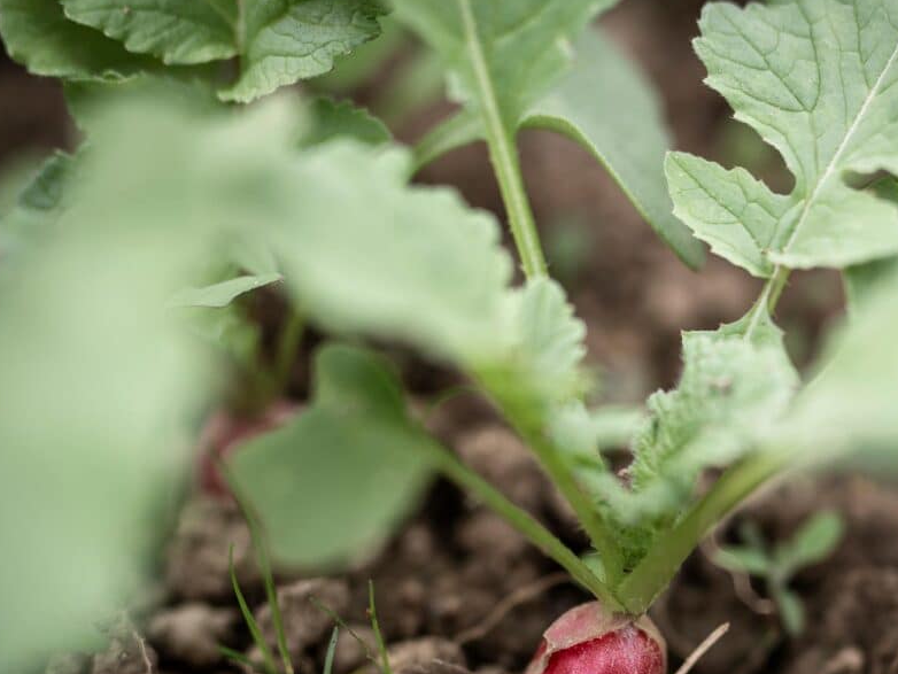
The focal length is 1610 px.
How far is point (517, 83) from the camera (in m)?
0.24
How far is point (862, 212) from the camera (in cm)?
22.9
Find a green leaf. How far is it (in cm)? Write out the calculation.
Position in the image: (387, 252)
Endpoints: (272, 178), (517, 331)
Size in the image = sqrt((517 - 272)^2 + (331 - 178)^2) = 289 px
Real size ≈ 3.4 cm
Distance = focal length * real size / size in the image = 1610 * 3.4 / 289 = 18.9 cm
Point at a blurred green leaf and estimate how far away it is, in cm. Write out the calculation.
Position in the image: (618, 130)
Endpoints: (575, 41), (695, 264)
Size in the image = sqrt((695 - 575)^2 + (264 - 41)^2) = 253 px
Real size ≈ 4.3 cm
Distance = focal length * real size / size in the image = 1610 * 4.3 / 253 = 27.4 cm
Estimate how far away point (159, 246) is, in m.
0.18
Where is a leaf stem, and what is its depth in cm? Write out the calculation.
Position in the image: (523, 521)
Endpoints: (426, 442), (621, 606)
Size in the image = sqrt((621 - 426)^2 + (606 - 442)^2) = 255 px
Real size ≈ 3.6 cm
Distance = focal length * real size / size in the image = 1610 * 3.6 / 255 = 22.7 cm
